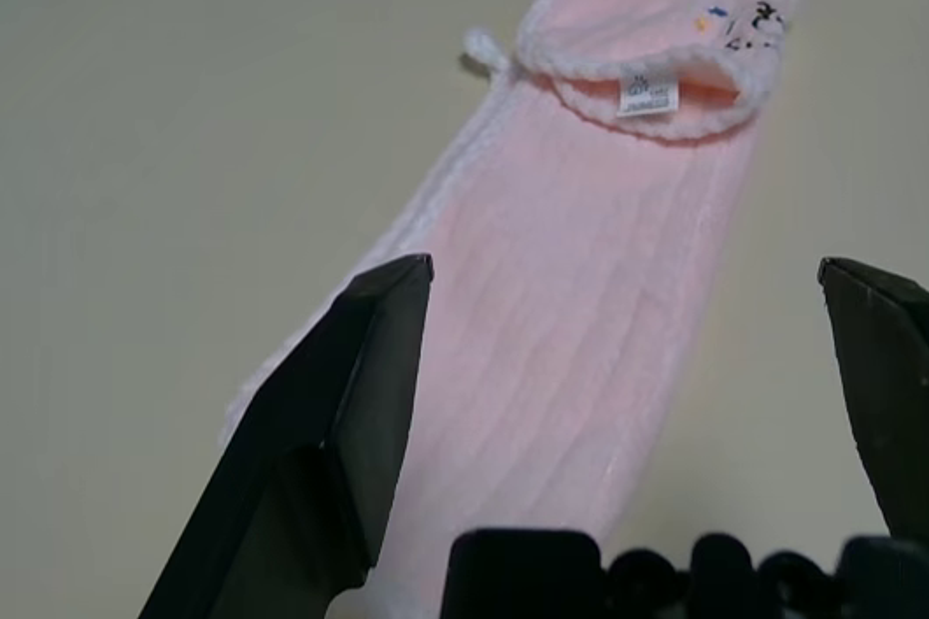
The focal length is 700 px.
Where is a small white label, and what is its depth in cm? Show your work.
Pixel: (644, 93)
Edge pixels: (621, 96), (677, 91)
Apparent size = √((677 - 621)² + (96 - 91)²) = 56 px
Real size ≈ 2.4 cm
Distance from the camera = focal length × real size / apparent size = 700 × 2.4 / 56 = 30.0 cm
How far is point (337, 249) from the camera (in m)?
0.277
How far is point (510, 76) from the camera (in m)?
0.350
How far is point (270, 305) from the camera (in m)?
0.258
